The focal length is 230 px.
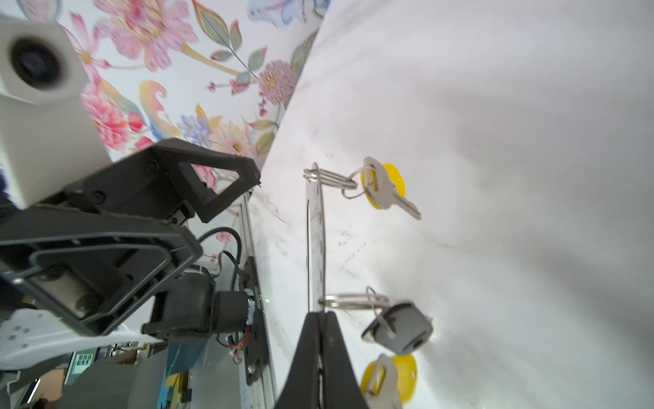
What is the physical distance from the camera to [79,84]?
127 millimetres

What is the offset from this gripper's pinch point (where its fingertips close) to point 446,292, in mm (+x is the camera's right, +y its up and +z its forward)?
(89, -14, 63)

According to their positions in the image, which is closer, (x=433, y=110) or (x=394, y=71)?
(x=433, y=110)

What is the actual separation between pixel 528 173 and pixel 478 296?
0.247 feet

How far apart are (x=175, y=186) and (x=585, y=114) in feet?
0.860

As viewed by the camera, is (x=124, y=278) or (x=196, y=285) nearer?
(x=124, y=278)

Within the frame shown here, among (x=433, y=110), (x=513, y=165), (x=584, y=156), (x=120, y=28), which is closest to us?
(x=584, y=156)

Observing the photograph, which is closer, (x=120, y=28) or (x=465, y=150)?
(x=465, y=150)

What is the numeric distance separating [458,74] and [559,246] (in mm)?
135

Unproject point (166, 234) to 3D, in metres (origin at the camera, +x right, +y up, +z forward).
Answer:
(-0.065, -0.016, 0.098)

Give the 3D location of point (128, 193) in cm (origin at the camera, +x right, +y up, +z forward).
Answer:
(-12.3, 0.0, 14.8)

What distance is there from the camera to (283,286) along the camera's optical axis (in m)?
0.346

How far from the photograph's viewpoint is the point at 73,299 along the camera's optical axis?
0.111m

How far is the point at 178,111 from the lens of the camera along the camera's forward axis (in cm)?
50.3

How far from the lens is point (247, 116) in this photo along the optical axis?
55.4cm

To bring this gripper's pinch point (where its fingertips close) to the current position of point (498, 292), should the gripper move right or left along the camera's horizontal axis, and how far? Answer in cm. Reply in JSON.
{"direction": "right", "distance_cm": 10.7}

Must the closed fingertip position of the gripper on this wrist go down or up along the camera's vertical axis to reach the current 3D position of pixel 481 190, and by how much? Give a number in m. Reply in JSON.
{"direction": "up", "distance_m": 0.053}

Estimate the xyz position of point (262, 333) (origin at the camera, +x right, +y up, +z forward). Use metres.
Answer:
(-0.088, -0.204, 0.356)

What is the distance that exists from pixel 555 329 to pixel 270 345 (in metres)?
0.329

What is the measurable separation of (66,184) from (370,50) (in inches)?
12.54

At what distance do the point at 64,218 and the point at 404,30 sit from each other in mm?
311

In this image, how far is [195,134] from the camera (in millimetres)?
538

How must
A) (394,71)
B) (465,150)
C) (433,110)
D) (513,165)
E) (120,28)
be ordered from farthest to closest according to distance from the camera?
(120,28)
(394,71)
(433,110)
(465,150)
(513,165)

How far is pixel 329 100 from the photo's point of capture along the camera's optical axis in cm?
35.9

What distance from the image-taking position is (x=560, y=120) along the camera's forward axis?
0.128m

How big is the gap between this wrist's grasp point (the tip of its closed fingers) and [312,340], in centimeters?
2.0

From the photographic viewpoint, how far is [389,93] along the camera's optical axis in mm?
248
